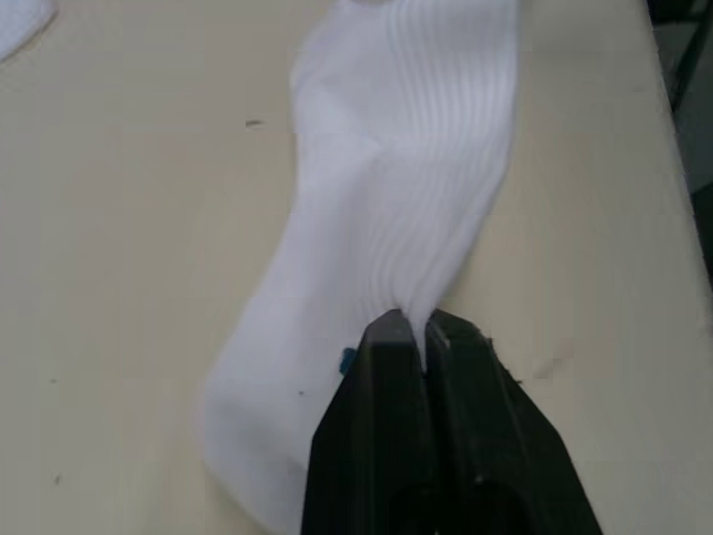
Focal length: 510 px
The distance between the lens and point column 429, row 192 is 114 mm.
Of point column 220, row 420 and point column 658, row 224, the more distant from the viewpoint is point column 658, row 224.
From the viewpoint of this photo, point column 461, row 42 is 127 mm away.
